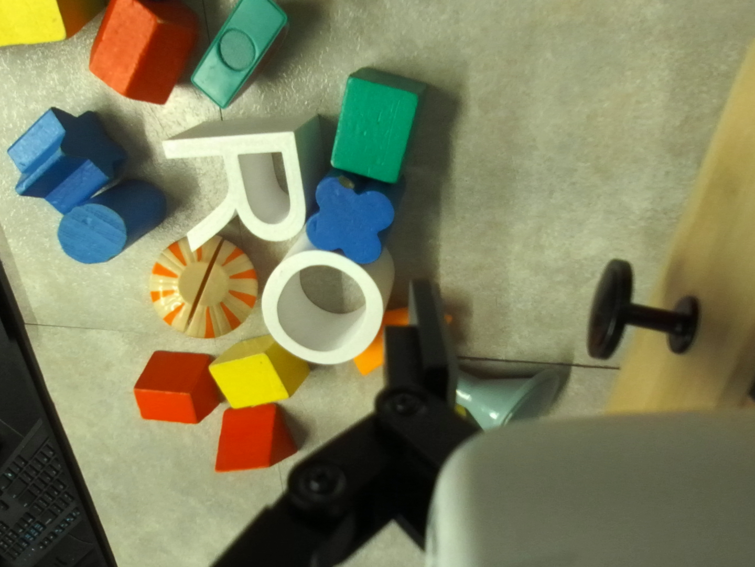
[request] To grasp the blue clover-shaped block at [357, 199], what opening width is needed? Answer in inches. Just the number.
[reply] 1.4
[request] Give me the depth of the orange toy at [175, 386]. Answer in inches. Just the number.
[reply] 13.6
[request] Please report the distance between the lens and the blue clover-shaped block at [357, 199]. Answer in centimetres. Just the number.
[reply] 25.0
